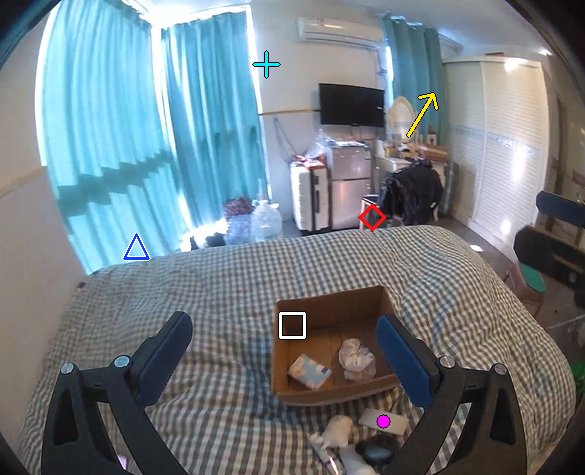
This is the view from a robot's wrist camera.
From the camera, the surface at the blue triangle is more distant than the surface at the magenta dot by 0.96 meters.
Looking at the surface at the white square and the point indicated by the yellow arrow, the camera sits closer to the surface at the white square.
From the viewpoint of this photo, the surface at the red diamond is 1.63 meters away.
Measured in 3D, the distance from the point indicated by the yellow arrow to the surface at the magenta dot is 3.11 meters.
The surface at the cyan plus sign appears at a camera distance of 1.61 meters.
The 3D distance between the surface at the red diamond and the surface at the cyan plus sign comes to 1.75 meters.
